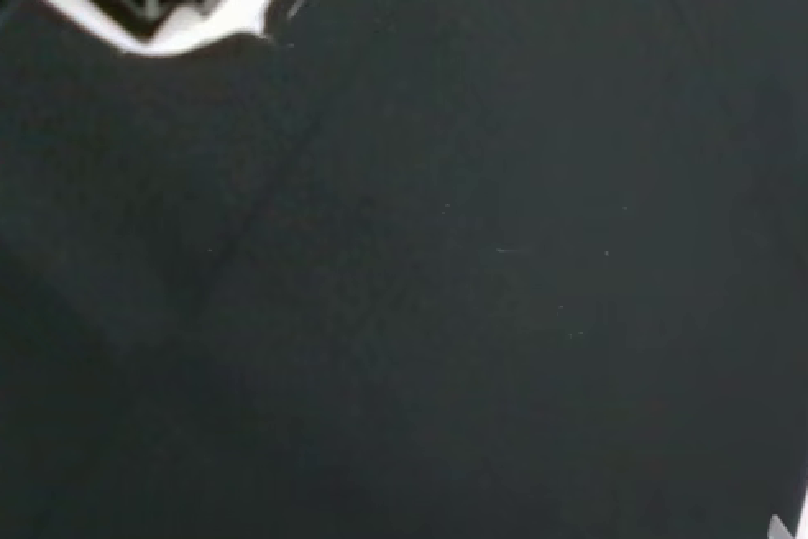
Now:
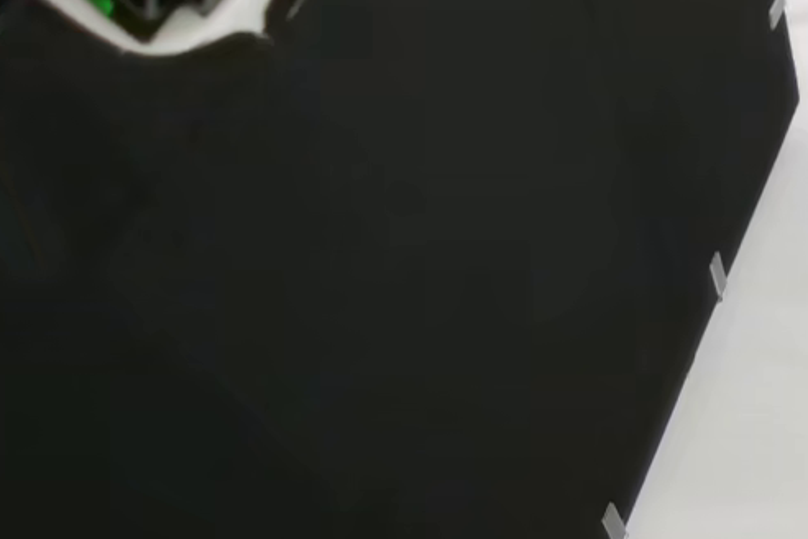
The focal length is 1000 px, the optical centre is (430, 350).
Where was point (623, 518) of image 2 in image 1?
[791, 531]
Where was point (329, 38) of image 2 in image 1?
[403, 69]
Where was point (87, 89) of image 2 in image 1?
[172, 148]
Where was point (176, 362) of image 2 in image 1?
[292, 408]
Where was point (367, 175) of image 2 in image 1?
[460, 199]
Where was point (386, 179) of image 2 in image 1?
[481, 202]
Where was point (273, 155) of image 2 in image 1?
[362, 191]
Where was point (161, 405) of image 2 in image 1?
[283, 452]
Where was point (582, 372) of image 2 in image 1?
[720, 378]
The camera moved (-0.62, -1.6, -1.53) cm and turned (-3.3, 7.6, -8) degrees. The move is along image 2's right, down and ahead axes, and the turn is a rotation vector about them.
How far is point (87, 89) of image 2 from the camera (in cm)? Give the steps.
In image 1: (172, 148)
Lens distortion: small
Without the rotation = (172, 148) rotated by (3.3, -7.6, 8) degrees = (57, 31)
Shift in y = 31 - 89 = -58 px
Pixels from centre = 31 - 350 = -319 px
Depth = (focal length · move down - pixels from centre · move ahead) / shift = (1000 · (-1.6) - (-319) · (-1.53)) / (-58) = (-1600 - 488.07) / (-58) = -2088.07 / (-58) = 36.0 cm
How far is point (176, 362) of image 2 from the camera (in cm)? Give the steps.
In image 1: (292, 408)
Lens distortion: small
Without the rotation = (292, 408) rotated by (3.3, -7.6, 8) degrees = (151, 322)
Shift in y = 322 - 362 = -40 px
Pixels from centre = 322 - 350 = -28 px
Depth = (focal length · move down - pixels from centre · move ahead) / shift = (1000 · (-1.6) - (-28) · (-1.53)) / (-40) = (-1600 - 42.84) / (-40) = -1642.84 / (-40) = 41.1 cm
